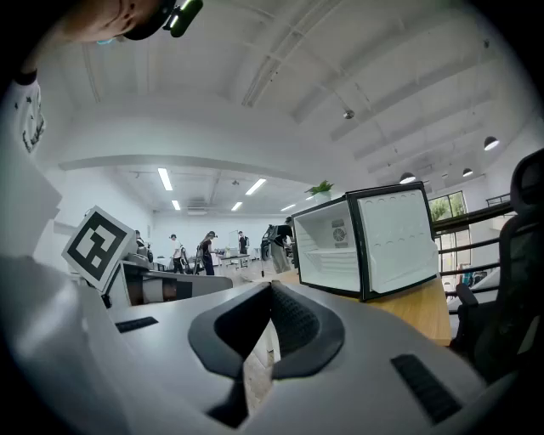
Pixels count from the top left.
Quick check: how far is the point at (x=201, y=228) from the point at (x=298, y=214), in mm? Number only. 5186
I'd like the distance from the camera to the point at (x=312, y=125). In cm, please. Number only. 252
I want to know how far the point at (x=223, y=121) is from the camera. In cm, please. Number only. 160
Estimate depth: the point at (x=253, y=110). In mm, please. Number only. 1926
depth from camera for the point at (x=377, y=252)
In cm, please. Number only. 41
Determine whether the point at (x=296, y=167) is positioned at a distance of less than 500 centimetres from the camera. yes
